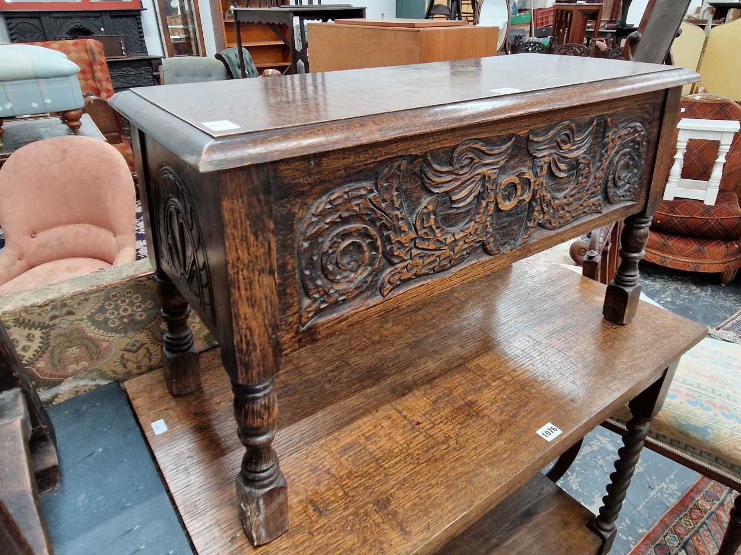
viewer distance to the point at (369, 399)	1.170 m.
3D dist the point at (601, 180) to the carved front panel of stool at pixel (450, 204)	0.352 m.
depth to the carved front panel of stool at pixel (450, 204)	0.976 m.
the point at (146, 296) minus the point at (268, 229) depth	0.425 m.
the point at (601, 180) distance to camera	1.181 m.
